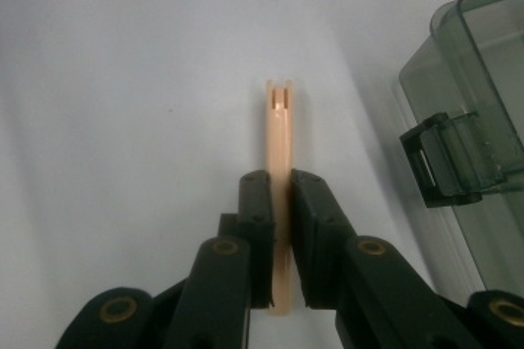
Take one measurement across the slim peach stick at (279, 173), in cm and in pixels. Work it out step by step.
Physical size ≈ 7.5 cm
Edges: (279, 87), (279, 314)
Size in pixels = 314 - 87 = 227 px
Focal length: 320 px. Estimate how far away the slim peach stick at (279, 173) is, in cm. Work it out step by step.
Depth = focal length * physical size / size in pixels = 320 * 7.5 / 227 = 10.6 cm
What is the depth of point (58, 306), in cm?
12.0
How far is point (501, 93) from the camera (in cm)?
11.8
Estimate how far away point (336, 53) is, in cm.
12.5
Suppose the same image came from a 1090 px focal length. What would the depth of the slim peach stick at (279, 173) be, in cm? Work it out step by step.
Depth = focal length * physical size / size in pixels = 1090 * 7.5 / 227 = 36.0 cm
